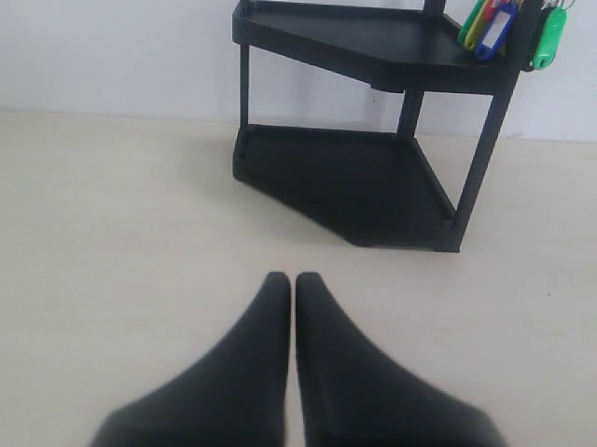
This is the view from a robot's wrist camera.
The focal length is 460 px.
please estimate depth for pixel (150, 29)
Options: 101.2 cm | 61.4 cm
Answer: 61.4 cm
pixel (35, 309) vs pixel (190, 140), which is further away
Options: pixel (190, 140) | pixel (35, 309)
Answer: pixel (190, 140)
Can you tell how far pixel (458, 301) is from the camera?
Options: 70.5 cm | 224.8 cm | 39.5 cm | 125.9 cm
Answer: 39.5 cm
